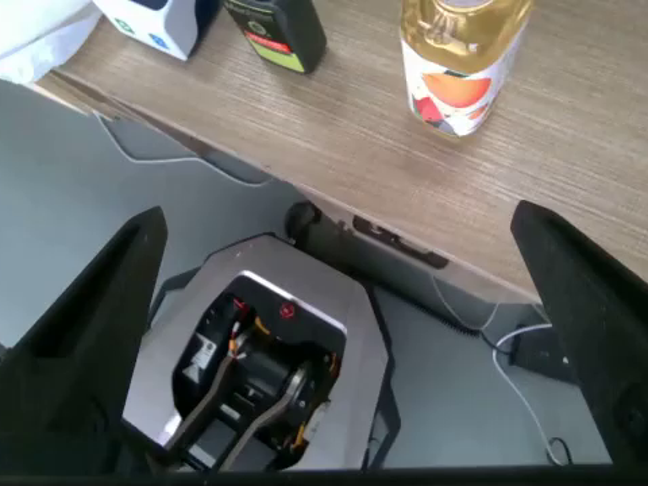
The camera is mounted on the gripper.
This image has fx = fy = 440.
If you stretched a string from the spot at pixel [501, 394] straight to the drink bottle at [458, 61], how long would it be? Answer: 94.0 centimetres
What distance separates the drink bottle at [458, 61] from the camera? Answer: 24.7 centimetres
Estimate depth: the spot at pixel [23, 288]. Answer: 126.3 centimetres
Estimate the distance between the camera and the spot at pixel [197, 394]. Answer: 96.3 centimetres
